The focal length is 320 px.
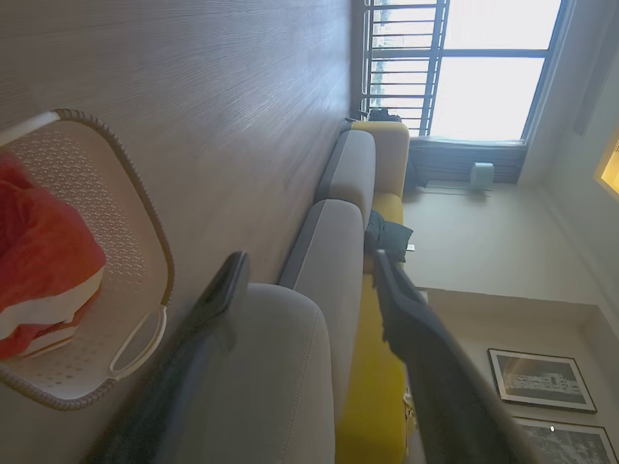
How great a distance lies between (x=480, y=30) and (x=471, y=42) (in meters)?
0.12

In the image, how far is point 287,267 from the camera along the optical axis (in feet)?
4.69

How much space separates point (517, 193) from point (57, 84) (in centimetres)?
386.1

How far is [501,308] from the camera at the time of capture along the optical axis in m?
2.33

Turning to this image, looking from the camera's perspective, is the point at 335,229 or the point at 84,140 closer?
the point at 84,140

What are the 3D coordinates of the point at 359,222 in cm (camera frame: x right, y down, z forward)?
(27.3, -5.6, 174.1)

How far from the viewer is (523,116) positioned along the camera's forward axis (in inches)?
127.05

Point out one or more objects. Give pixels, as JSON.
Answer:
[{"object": "window", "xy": [489, 91]}]

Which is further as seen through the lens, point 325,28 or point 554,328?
point 554,328

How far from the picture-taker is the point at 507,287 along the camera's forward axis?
232.0 centimetres

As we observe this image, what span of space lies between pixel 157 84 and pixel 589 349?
302.7 cm

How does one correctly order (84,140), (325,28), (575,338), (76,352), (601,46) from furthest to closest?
(601,46), (575,338), (325,28), (76,352), (84,140)

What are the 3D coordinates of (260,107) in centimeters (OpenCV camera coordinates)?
(-17.1, -43.1, 108.6)

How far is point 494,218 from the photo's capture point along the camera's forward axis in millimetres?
2965

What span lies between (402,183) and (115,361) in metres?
2.68

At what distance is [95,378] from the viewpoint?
15.03 inches

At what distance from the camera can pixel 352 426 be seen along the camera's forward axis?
1.35 m

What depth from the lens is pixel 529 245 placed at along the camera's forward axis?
2.67 meters
